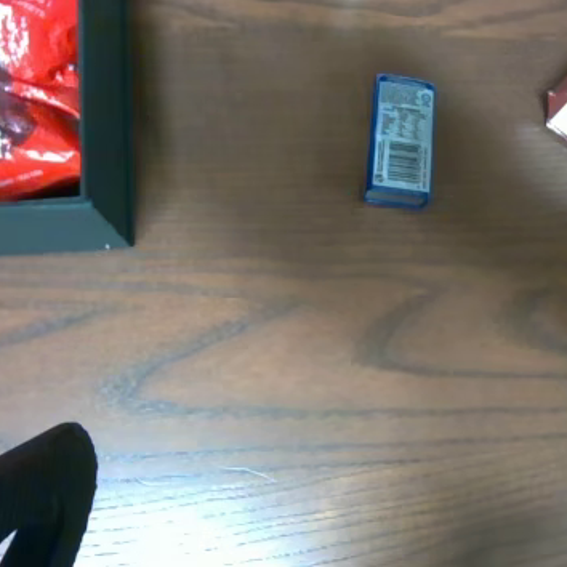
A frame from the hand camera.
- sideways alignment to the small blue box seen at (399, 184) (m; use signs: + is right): 0.030
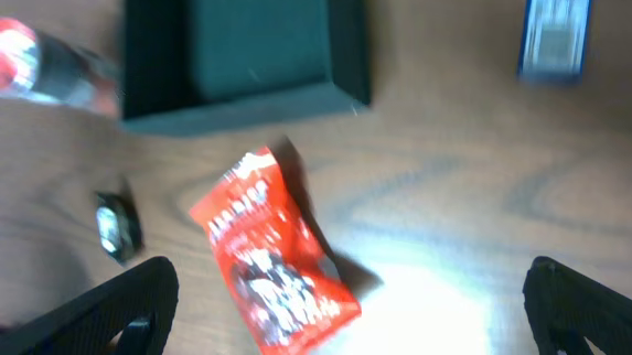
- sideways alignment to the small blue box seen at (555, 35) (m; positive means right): 0.137
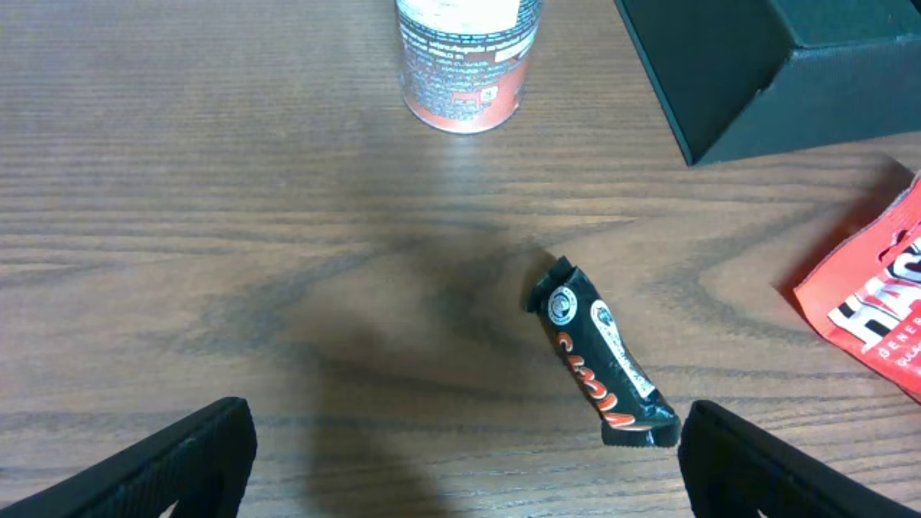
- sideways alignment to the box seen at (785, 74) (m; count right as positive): 0.129
